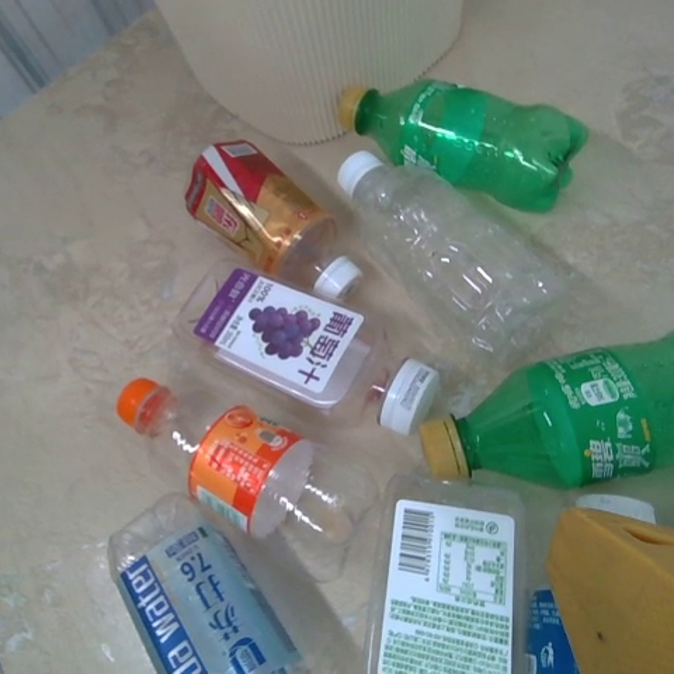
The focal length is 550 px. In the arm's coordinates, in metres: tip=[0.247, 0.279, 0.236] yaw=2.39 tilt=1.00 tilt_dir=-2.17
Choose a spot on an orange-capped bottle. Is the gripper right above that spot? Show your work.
Orange-capped bottle: at (242, 471)
Where the gripper would land: (369, 604)
Error right in the picture ≈ -0.055 m
Error up in the picture ≈ 0.059 m
Picture right, in the arm's axes = (cos(yaw), sin(yaw)) = (cos(2.39), sin(2.39)) = (-0.731, 0.683)
Picture up, in the arm's axes = (-sin(yaw), cos(yaw)) = (-0.683, -0.731)
Move = error right · picture right + error up · picture up = -0.055 · (-0.731, 0.683) + 0.059 · (-0.683, -0.731) = (0.000, -0.081) m
New position = tip + move = (0.247, 0.279) + (0.000, -0.081) = (0.247, 0.198) m
Length of the move = √(0.000² + (-0.081)²) = 0.081 m
Lined up (within 0.02 m)? 0.081 ≥ 0.02, so no
